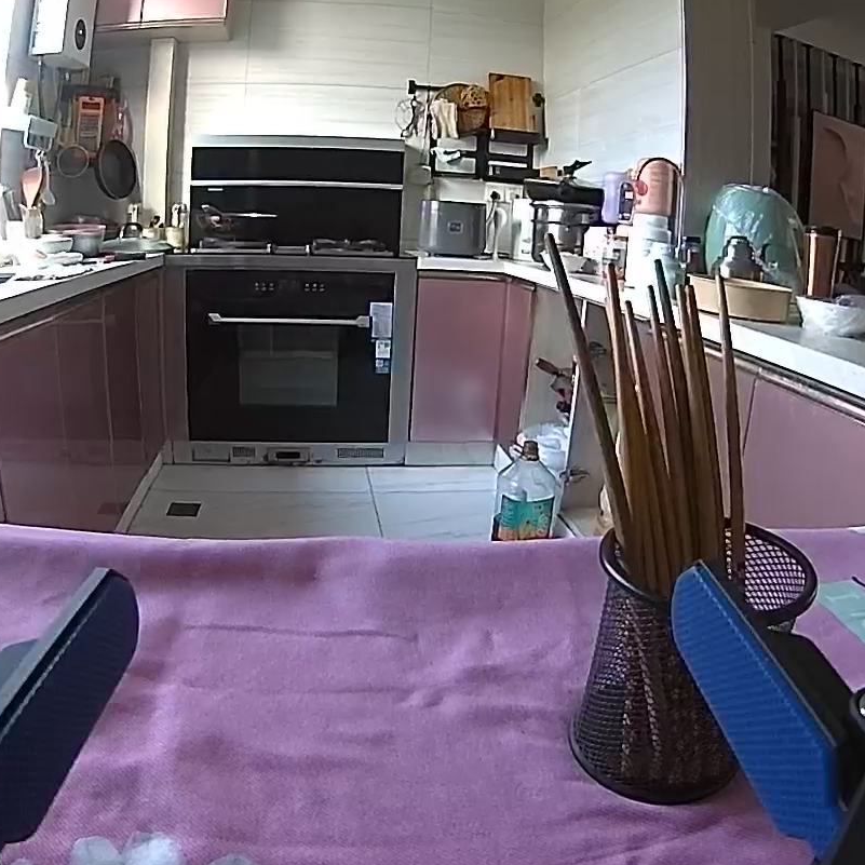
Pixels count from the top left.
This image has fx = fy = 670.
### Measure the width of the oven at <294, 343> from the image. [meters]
0.8

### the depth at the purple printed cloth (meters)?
0.2

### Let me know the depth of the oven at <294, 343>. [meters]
2.3

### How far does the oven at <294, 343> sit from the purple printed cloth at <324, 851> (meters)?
2.2

